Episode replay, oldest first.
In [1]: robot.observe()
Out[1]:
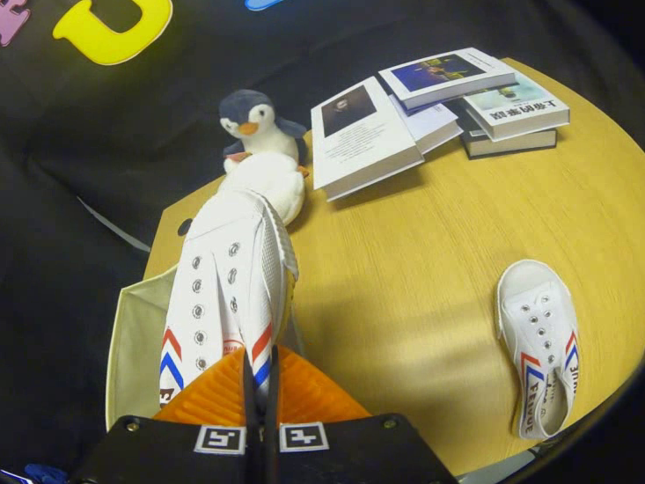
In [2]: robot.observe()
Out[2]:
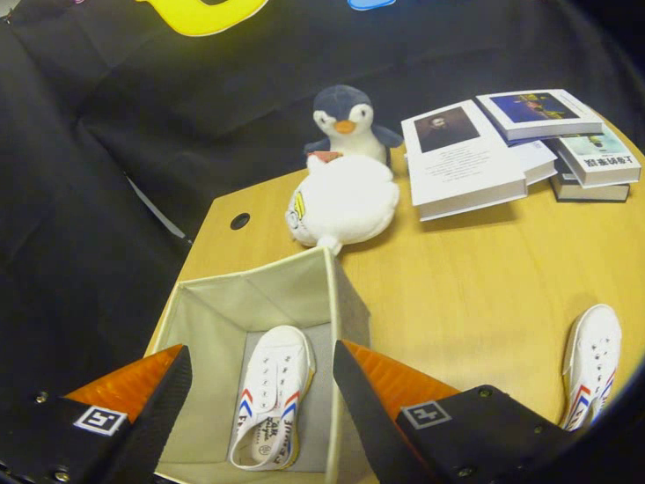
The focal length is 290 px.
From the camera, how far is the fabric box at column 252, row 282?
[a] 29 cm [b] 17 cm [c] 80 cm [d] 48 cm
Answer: a
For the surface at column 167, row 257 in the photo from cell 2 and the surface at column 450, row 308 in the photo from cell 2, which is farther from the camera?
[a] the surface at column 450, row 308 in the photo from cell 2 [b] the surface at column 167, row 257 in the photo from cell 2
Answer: b
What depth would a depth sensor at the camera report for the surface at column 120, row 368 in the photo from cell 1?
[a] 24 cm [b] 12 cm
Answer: a
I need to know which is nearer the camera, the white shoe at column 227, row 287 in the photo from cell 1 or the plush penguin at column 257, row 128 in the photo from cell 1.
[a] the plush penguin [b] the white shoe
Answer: b
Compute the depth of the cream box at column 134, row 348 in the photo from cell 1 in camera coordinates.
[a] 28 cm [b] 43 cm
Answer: a
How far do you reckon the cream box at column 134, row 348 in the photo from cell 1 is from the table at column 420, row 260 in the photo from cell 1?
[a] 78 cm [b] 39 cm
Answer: b
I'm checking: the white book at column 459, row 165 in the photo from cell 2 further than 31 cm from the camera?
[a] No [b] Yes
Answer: b
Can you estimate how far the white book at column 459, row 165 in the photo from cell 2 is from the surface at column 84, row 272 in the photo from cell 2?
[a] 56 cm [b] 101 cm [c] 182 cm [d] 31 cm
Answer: b
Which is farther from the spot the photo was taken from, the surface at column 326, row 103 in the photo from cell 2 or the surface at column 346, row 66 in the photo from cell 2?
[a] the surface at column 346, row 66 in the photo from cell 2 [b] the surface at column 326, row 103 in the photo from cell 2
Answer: a
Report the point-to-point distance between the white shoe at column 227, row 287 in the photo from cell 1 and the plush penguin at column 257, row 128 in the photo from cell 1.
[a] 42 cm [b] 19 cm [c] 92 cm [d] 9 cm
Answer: a
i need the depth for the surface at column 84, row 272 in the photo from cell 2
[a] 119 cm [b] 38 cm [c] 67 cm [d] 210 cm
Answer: c
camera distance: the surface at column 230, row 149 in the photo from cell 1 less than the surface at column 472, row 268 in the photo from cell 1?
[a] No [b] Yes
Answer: a
